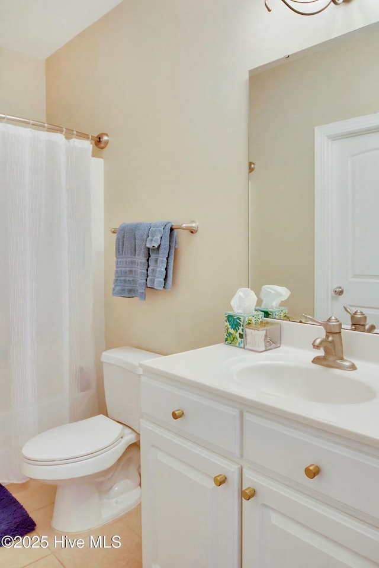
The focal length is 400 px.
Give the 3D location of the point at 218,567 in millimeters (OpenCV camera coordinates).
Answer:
(78, 753, 1075)

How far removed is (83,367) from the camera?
225cm

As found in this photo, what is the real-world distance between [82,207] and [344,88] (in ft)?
4.63

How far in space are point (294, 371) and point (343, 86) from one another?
37.2 inches

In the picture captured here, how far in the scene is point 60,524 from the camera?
1742 mm

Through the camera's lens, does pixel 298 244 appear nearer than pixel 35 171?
Yes

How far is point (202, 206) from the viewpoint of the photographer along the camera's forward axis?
180 cm

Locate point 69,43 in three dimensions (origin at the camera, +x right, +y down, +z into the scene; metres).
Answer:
(-0.75, -1.51, 2.54)

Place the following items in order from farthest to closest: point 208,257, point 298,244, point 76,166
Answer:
point 76,166, point 208,257, point 298,244

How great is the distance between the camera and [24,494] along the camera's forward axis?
2.02m

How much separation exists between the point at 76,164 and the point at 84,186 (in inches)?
4.6

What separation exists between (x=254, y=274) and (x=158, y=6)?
4.61 feet

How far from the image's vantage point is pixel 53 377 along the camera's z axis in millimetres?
2148

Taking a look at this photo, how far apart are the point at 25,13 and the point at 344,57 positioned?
6.01ft

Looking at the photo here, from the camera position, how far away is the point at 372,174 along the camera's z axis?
128cm

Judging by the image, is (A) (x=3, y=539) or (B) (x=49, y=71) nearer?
(A) (x=3, y=539)

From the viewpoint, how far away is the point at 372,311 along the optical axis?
1.31 m

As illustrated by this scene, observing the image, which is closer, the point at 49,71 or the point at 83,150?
the point at 83,150

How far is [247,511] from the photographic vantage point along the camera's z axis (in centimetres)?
100

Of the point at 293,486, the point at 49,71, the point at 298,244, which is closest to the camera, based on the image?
the point at 293,486

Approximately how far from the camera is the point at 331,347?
1.25 m

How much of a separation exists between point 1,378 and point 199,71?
175 centimetres

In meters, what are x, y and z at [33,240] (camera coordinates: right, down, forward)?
(-0.79, -0.22, 2.05)
